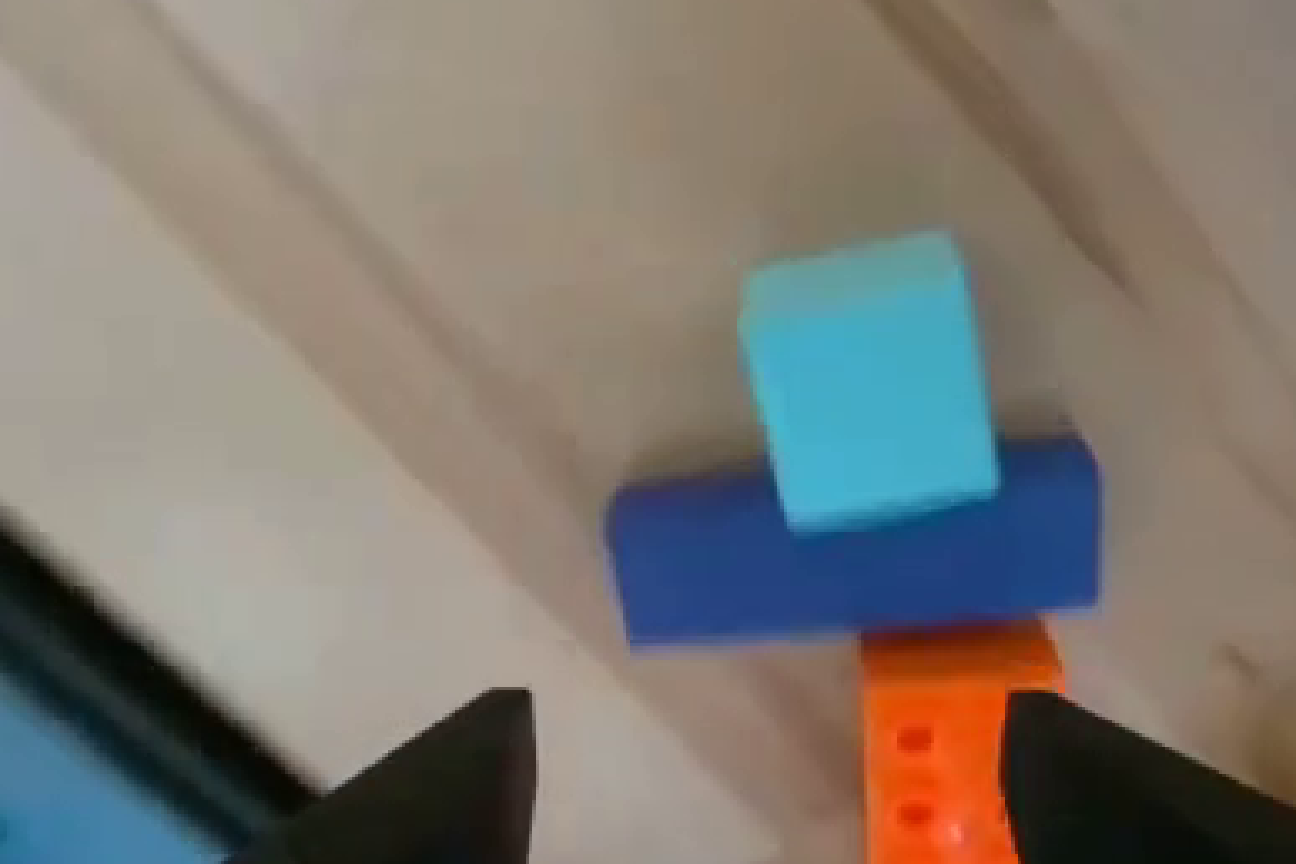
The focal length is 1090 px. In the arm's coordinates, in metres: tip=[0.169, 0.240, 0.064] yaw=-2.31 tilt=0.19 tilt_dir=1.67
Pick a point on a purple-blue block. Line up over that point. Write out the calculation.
Purple-blue block: at (725, 581)
Where the gripper would land: (800, 507)
Error right in the image ≈ -0.011 m
Error up in the image ≈ -0.016 m
Image right, in the arm's axes = (cos(yaw), sin(yaw)) = (cos(-2.31), sin(-2.31)) = (-0.674, -0.739)
Image up, in the arm's axes = (-sin(yaw), cos(yaw)) = (0.739, -0.674)
Move = error right × image right + error up × image up = -0.011 × (-0.674, -0.739) + (-0.016) × (0.739, -0.674) = (-0.004, 0.019) m
New position = tip + move = (0.169, 0.240) + (-0.004, 0.019) = (0.165, 0.259) m
Length of the move = √((-0.004)² + 0.019²) = 0.019 m
Lined up already (within 0.02 m)? 0.019 < 0.02, so yes
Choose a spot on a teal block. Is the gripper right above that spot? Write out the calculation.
Teal block: at (858, 313)
Where the gripper would land: (800, 507)
Error right in the image ≈ 0.006 m
Error up in the image ≈ 0.029 m
Image right, in the arm's axes = (cos(yaw), sin(yaw)) = (cos(-2.31), sin(-2.31)) = (-0.674, -0.739)
Image up, in the arm's axes = (-sin(yaw), cos(yaw)) = (0.739, -0.674)
Move = error right × image right + error up × image up = 0.006 × (-0.674, -0.739) + 0.029 × (0.739, -0.674) = (0.017, -0.024) m
New position = tip + move = (0.169, 0.240) + (0.017, -0.024) = (0.186, 0.216) m
Length of the move = √(0.017² + (-0.024)²) = 0.029 m
Lined up (within 0.02 m)? 0.029 ≥ 0.02, so no
